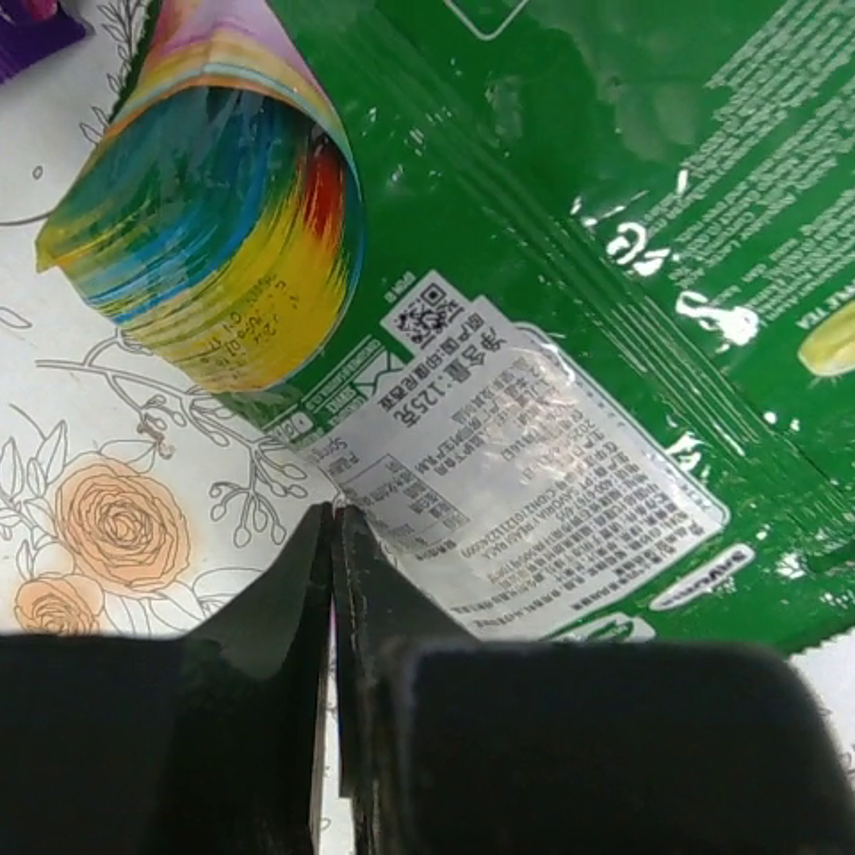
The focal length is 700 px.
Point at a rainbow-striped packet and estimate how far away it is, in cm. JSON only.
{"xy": [223, 232], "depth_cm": 10.6}
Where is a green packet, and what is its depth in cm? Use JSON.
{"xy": [617, 268], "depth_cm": 10.2}
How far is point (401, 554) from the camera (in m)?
0.135
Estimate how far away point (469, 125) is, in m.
0.094
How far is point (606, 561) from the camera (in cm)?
12.9
